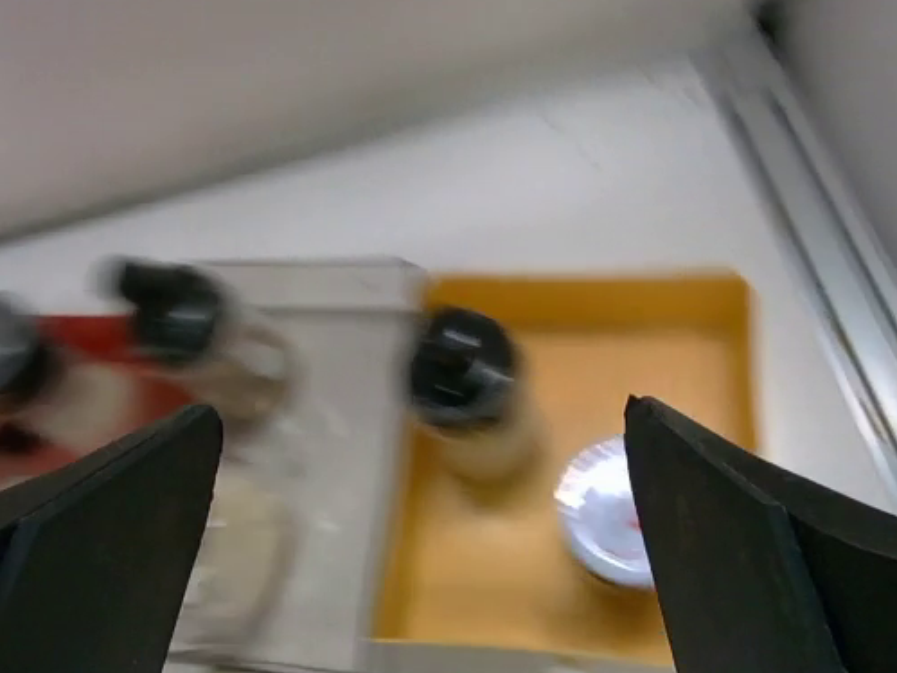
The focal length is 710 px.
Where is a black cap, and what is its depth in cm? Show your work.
Position in the image: (464, 364)
Endpoints: (451, 427), (474, 312)
Apparent size = √((474 - 451)² + (427 - 312)²) = 117 px
True size ≈ 5.3 cm
Depth = focal length · true size / apparent size = 710 · 5.3 / 117 = 32.2 cm
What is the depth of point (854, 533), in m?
0.076
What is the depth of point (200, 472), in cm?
13.9
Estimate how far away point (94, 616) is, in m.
0.099
